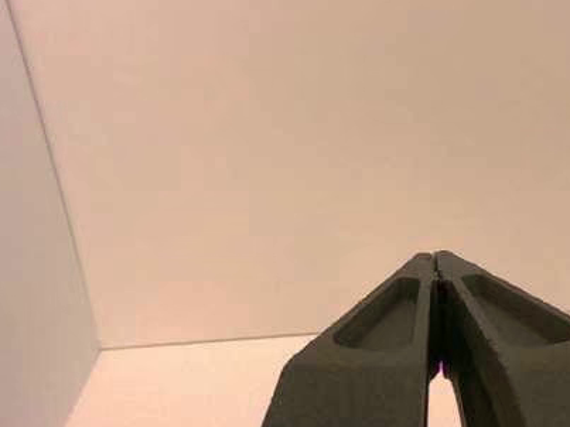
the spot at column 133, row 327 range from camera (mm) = 717
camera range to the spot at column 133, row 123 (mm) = 611
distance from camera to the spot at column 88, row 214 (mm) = 662
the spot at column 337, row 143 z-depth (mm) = 593
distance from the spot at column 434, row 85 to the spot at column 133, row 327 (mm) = 418
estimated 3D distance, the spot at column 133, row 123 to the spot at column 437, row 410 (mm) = 396
